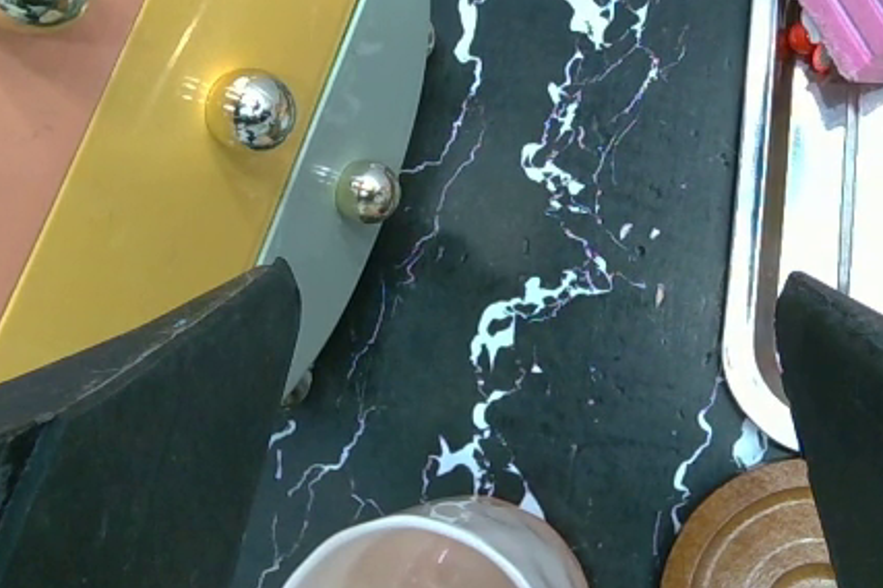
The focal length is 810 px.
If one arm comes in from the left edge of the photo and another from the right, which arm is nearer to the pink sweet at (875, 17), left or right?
right
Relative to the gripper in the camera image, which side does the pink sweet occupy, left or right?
right
